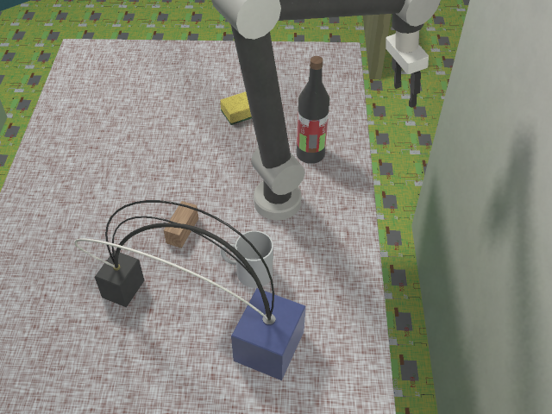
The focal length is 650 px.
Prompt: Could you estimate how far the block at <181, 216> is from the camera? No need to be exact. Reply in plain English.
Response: Approximately 1.5 metres.

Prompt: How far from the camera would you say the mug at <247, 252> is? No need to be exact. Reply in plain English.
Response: 1.5 metres or so.

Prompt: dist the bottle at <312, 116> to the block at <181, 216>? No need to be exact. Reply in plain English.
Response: The distance is about 0.4 metres.

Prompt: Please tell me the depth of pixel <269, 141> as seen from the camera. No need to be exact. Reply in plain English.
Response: I'd say 1.4 metres.

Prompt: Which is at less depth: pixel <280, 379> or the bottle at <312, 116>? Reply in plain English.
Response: Pixel <280, 379> is closer to the camera.

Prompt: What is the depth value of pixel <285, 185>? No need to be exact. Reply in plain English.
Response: Somewhere near 1.5 metres.

